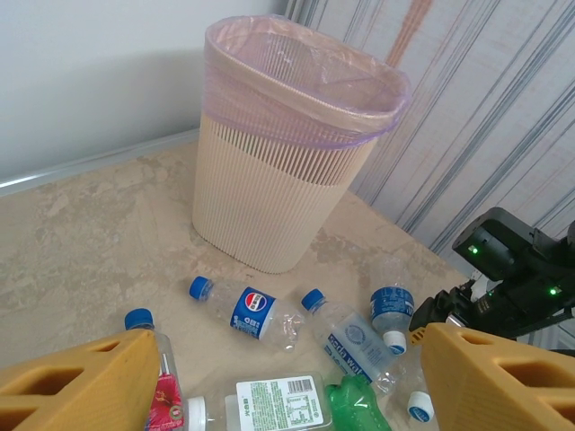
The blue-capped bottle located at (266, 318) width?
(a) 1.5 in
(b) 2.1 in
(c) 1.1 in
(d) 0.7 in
(b)
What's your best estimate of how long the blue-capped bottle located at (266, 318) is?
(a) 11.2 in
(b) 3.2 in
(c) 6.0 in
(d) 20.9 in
(c)
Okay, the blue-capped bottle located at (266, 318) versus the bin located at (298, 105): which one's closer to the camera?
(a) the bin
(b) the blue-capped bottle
(a)
